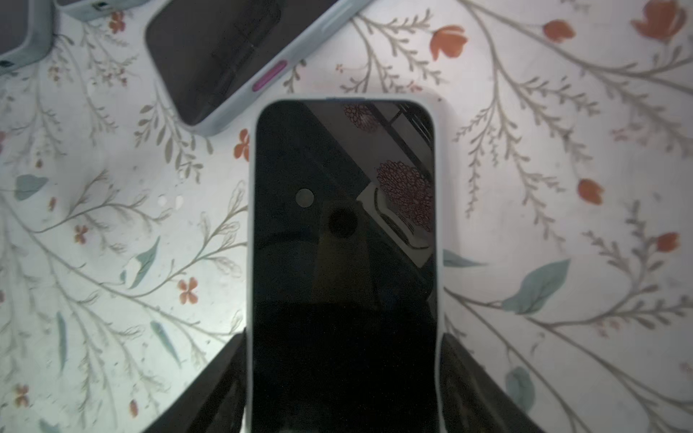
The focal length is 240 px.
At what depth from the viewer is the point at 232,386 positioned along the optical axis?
79mm

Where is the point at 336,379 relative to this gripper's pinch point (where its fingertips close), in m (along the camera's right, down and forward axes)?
(-0.002, 0.006, -0.008)

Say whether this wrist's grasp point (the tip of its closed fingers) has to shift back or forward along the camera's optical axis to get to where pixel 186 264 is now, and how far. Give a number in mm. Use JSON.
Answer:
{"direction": "forward", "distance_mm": 37}

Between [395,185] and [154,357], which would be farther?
[154,357]

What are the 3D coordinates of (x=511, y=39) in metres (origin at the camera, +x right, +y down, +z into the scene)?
(0.070, -0.067, 0.101)

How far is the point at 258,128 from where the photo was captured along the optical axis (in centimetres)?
9.4

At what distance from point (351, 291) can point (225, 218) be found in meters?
0.080

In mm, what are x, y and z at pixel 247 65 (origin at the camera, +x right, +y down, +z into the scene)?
(-48, -67, 119)

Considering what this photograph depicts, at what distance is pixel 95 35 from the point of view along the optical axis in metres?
0.159

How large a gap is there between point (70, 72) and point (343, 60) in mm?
190

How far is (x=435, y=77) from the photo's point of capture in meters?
0.108

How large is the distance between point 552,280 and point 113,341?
0.222 m

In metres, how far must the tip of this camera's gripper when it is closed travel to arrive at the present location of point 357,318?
0.016

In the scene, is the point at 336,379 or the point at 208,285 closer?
the point at 336,379

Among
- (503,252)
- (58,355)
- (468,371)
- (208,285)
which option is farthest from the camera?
(58,355)

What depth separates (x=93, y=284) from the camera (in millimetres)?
145

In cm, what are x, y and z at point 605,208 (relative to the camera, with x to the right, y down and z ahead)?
(9.8, -0.1, 9.0)

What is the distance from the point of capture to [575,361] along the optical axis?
0.089 metres

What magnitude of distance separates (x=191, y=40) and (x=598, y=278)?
0.210 meters

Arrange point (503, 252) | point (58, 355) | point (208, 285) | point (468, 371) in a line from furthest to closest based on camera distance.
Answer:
point (58, 355), point (208, 285), point (503, 252), point (468, 371)

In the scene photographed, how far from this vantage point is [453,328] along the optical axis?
9.9 centimetres

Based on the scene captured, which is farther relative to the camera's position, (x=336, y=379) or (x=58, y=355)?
(x=58, y=355)

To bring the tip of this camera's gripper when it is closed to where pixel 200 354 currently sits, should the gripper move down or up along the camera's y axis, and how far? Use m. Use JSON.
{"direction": "down", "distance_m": 0.020}

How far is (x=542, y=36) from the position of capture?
9.9cm

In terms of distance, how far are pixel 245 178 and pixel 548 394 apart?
15.5 centimetres

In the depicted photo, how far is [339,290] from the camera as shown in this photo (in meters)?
0.089

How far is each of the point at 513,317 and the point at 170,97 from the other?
189 mm
